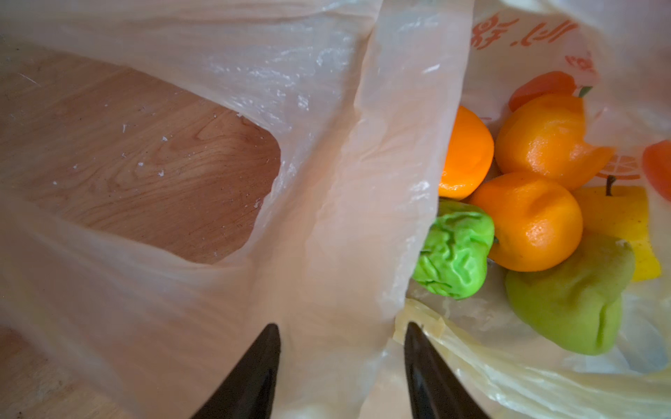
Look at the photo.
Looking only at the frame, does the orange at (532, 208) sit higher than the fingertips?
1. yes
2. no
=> 1. yes
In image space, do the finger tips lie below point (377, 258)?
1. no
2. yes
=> 2. yes
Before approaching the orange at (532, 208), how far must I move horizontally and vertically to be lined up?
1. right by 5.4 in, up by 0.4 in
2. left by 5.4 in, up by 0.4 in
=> 1. right by 5.4 in, up by 0.4 in
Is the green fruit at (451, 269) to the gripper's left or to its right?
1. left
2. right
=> 2. right
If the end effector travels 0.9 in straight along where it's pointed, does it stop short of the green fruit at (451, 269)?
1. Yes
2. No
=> 1. Yes
